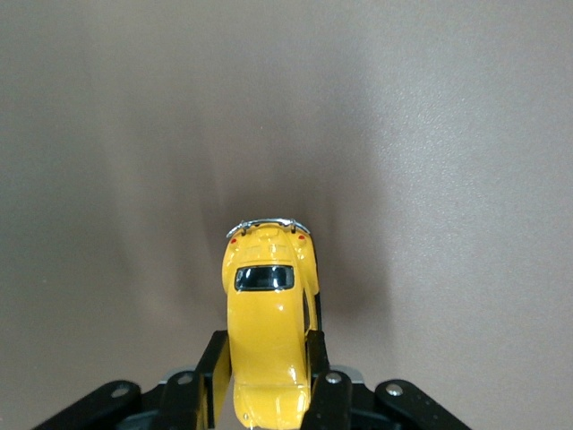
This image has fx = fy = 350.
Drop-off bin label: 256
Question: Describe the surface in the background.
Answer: It is a plain, smooth greyish surface with a slight sheen.

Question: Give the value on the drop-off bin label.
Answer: 256

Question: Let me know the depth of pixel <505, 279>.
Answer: 0.162 m or so.

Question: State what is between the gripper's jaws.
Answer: A yellow toy car is between the gripper's black jaws.

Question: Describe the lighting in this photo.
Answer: Dim and soft, with blurred shadows

